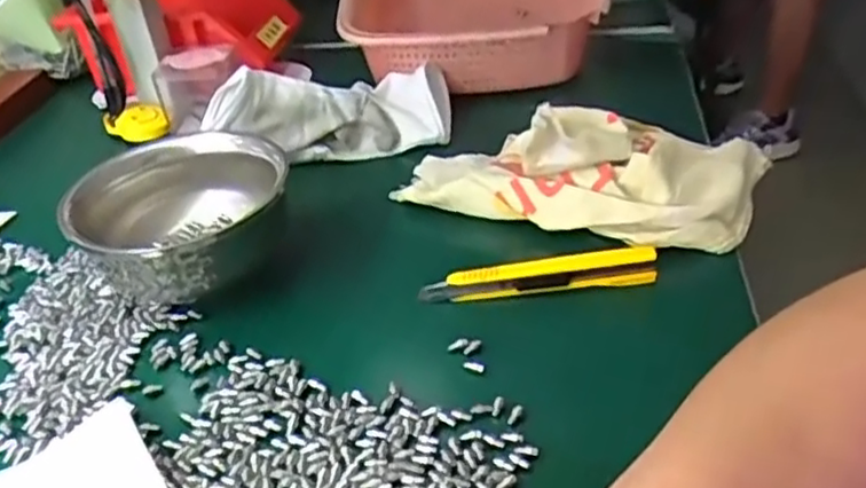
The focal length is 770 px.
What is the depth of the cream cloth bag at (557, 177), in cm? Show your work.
Edge pixels: (422, 160), (751, 222)
True span ≈ 21.0 cm
Apparent span = √((751 − 422)² + (222 − 160)²) = 335 px
Distance = focal length × true span / apparent span = 770 × 21.0 / 335 = 48.3 cm
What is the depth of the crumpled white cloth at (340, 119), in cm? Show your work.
Edge pixels: (202, 116), (451, 112)
True span ≈ 18.9 cm
Apparent span = √((451 − 202)² + (116 − 112)²) = 249 px
Distance = focal length × true span / apparent span = 770 × 18.9 / 249 = 58.4 cm
